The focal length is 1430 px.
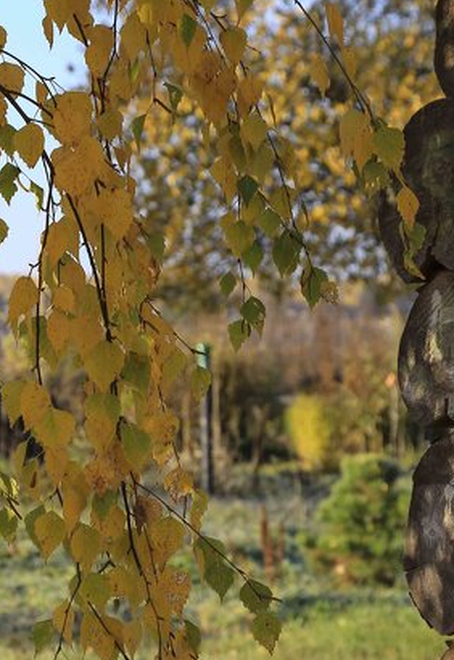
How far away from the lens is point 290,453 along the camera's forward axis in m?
12.5

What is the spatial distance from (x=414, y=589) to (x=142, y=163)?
20.9 ft

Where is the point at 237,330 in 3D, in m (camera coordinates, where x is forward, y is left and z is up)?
(2.38, -0.02, 0.00)

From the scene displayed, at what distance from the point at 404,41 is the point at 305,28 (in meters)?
0.58

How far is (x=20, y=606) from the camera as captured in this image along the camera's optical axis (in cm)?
761

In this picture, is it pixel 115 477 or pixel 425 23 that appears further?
pixel 425 23

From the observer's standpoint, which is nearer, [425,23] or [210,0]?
[210,0]

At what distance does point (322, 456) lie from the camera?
1192 centimetres

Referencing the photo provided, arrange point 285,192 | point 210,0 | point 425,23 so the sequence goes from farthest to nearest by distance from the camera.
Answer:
1. point 425,23
2. point 285,192
3. point 210,0

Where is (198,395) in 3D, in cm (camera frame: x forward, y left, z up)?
(239, 5, -11)

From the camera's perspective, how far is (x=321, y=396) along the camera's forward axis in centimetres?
1246

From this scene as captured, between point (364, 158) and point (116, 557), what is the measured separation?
690 mm

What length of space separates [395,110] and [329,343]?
6.47m

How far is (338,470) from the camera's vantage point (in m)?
11.9

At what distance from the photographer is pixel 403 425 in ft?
38.7

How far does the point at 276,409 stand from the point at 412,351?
1028 centimetres

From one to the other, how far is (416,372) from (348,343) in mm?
11744

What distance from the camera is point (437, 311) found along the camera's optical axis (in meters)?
2.45

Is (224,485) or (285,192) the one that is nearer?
(285,192)

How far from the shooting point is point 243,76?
224cm

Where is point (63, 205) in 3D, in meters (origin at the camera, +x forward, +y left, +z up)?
(1.88, 0.21, 0.16)

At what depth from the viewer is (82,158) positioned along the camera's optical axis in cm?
173

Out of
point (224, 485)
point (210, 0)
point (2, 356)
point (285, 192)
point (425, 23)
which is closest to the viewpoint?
point (210, 0)
